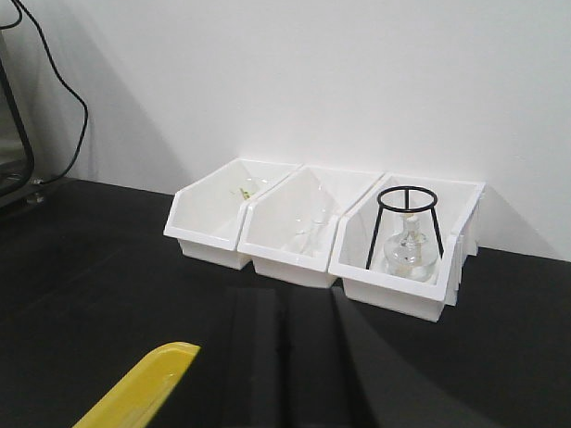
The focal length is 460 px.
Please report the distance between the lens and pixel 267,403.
Around 2.9 inches.
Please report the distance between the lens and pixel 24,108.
Around 42.3 inches.
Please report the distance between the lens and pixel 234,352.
Around 3.4 inches.
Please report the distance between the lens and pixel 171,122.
Around 39.3 inches.
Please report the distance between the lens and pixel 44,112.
Around 48.3 inches.
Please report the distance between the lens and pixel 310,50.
Around 29.8 inches.
